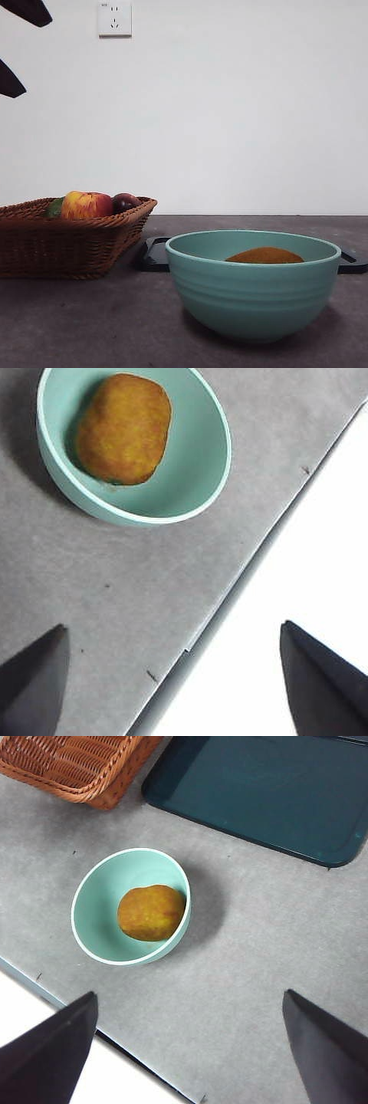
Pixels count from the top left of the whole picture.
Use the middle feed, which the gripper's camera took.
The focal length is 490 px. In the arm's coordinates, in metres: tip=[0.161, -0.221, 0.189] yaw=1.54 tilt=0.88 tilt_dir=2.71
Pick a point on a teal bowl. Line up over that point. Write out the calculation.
Teal bowl: pixel (201, 447)
Going straight down, the gripper lands at: (44, 696)
Offset right in the image ≈ 0.077 m
Offset up in the image ≈ 0.152 m
Image right, in the arm's axes = (cos(yaw), sin(yaw)) = (cos(1.54), sin(1.54)) = (0.031, 1.000)
Image up, in the arm's axes = (-sin(yaw), cos(yaw)) = (-1.000, 0.031)
Move = offset right × image right + offset up × image up = 0.077 × (0.031, 1.000) + 0.152 × (-1.000, 0.031) = (-0.150, 0.082) m
Goal = tip + move = (0.161, -0.221) + (-0.150, 0.082) = (0.011, -0.139) m
Distance to move = √((-0.150)² + 0.082²) = 0.171 m
Lined up already (within 0.02 m)? 0.171 ≥ 0.02, so no
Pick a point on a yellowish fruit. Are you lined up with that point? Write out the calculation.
Yellowish fruit: pixel (126, 427)
Going straight down, the gripper lands at: (44, 696)
Offset right in the image ≈ 0.022 m
Offset up in the image ≈ 0.144 m
Image right, in the arm's axes = (cos(yaw), sin(yaw)) = (cos(1.54), sin(1.54)) = (0.031, 1.000)
Image up, in the arm's axes = (-sin(yaw), cos(yaw)) = (-1.000, 0.031)
Move = offset right × image right + offset up × image up = 0.022 × (0.031, 1.000) + 0.144 × (-1.000, 0.031) = (-0.143, 0.026) m
Goal = tip + move = (0.161, -0.221) + (-0.143, 0.026) = (0.018, -0.195) m
Distance to move = √((-0.143)² + 0.026²) = 0.145 m
Lined up (within 0.02 m)? 0.145 ≥ 0.02, so no
